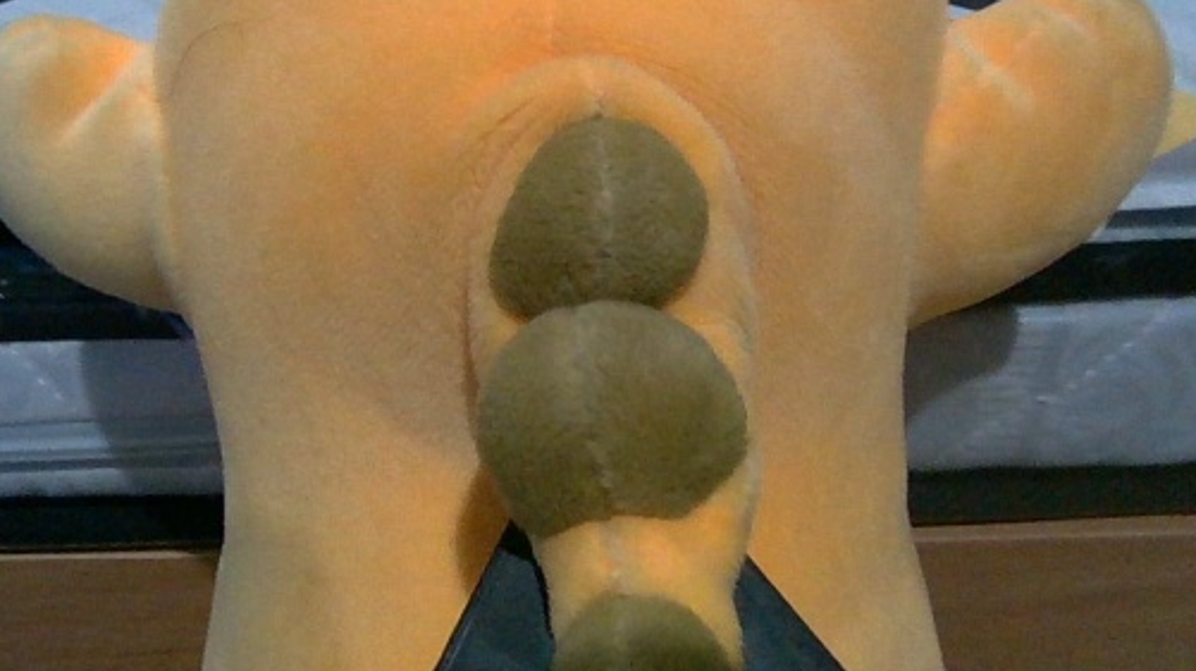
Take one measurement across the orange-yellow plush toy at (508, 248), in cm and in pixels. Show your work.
Real size ≈ 14.8 cm
Edges: (39, 248), (1065, 248)
Apparent size = 1065 - 39 = 1026 px
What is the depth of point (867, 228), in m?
0.11
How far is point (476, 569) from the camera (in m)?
0.09
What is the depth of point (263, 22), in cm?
10.1
